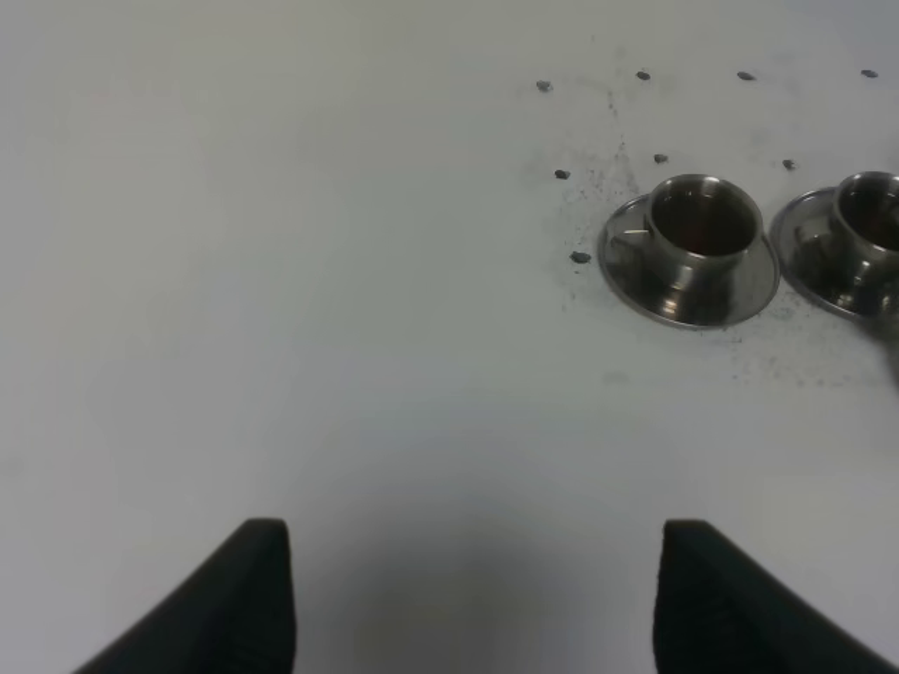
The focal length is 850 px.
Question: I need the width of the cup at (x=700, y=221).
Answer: About 2.2 in, judging by the image.

